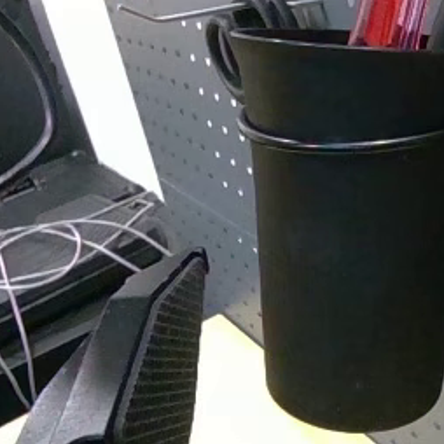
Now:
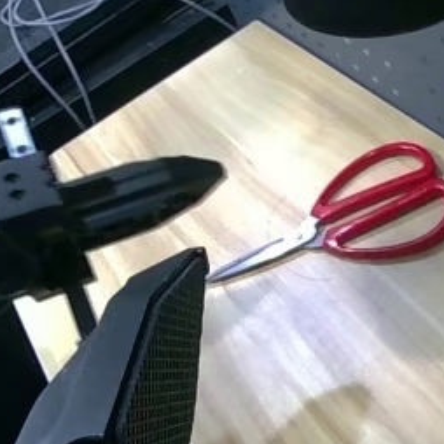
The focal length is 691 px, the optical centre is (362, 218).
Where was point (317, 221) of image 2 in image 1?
out of view
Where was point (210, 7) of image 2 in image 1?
hidden
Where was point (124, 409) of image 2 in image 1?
on the gripper
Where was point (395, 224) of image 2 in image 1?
out of view
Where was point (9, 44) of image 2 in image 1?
out of view
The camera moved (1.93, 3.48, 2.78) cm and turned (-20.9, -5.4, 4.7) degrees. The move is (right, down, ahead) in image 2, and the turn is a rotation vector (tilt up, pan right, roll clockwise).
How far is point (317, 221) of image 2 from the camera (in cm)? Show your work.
Match in image 1: out of view, so can't triangulate
Estimated depth ≈ 42.7 cm
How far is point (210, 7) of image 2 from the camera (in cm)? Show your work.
Match in image 1: hidden, so can't triangulate
Estimated depth ≈ 79.7 cm
